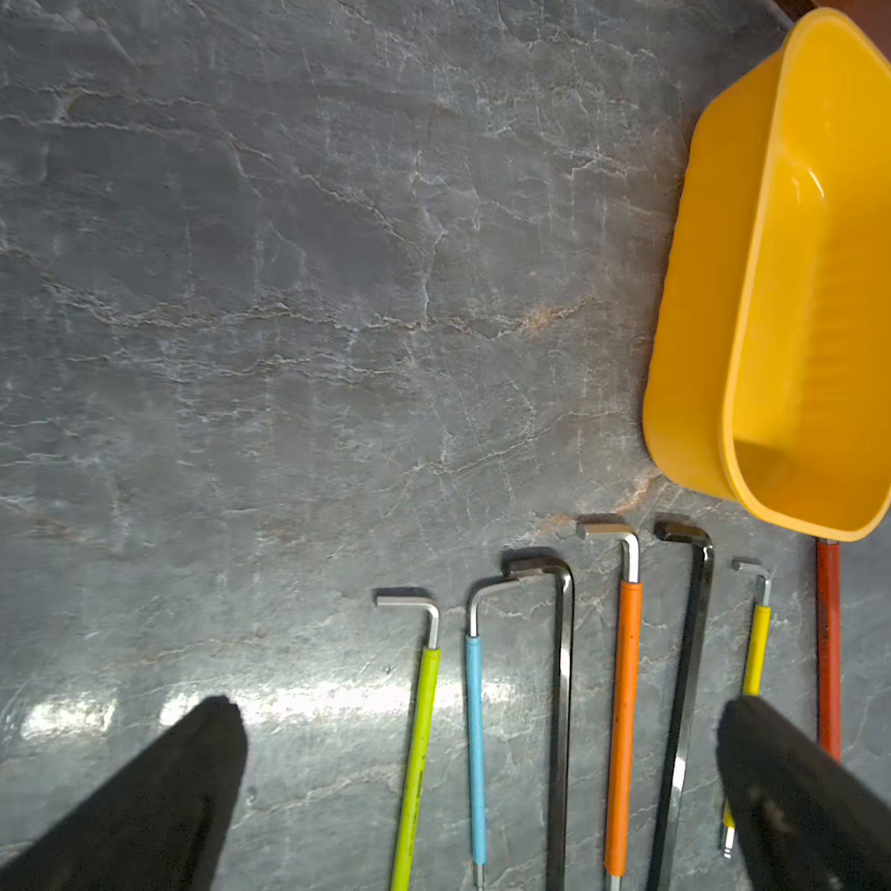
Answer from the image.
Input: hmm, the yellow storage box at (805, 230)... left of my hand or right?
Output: right
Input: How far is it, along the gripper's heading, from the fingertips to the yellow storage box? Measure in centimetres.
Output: 30 centimetres
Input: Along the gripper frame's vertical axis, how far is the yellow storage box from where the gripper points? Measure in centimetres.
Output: up: 5 centimetres
